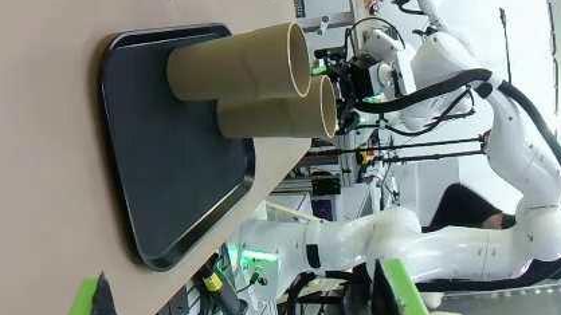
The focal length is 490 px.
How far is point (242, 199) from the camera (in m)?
0.72
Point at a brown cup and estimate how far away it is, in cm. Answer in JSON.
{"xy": [259, 63], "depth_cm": 52.0}
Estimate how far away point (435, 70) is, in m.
0.94
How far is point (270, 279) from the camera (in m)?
1.04
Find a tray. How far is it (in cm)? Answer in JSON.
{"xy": [181, 176], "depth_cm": 59.1}
